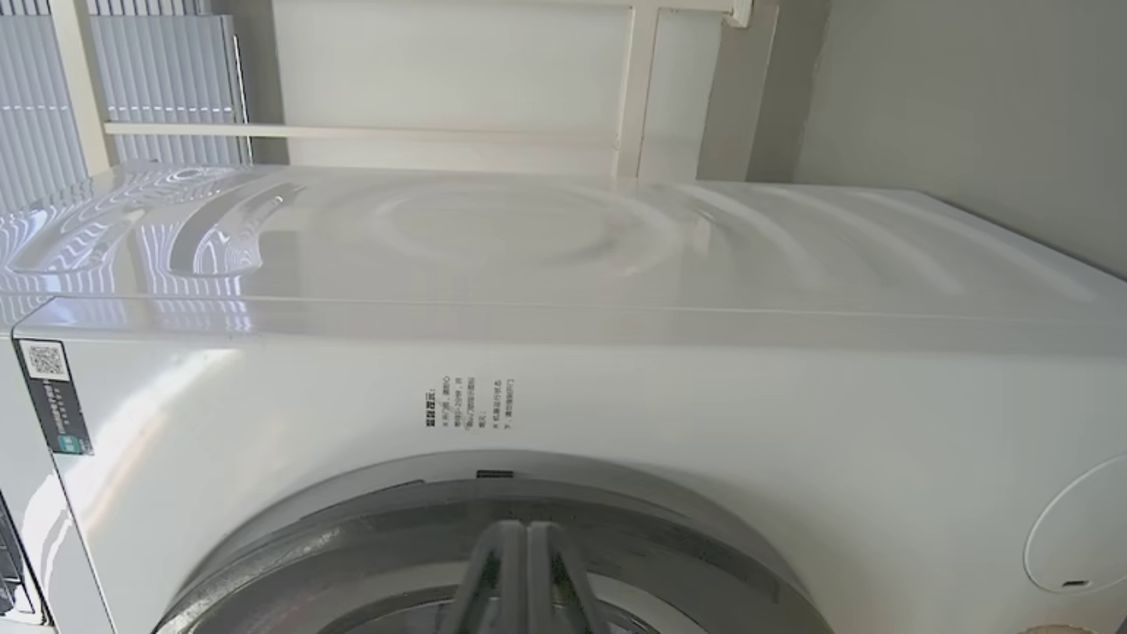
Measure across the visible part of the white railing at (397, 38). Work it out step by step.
Real size ≈ 78.7 cm
Endpoints: (57, 38), (654, 38)
Size in pixels = 654 − 57 = 597 px
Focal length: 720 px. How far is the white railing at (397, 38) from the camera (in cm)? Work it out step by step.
Distance from the camera = focal length × real size ÷ size in pixels = 720 × 78.7 ÷ 597 = 94.9 cm
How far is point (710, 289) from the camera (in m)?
0.422
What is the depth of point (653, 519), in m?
0.346
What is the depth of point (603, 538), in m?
0.351
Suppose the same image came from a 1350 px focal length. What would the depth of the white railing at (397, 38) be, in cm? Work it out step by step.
Distance from the camera = focal length × real size ÷ size in pixels = 1350 × 78.7 ÷ 597 = 178.0 cm
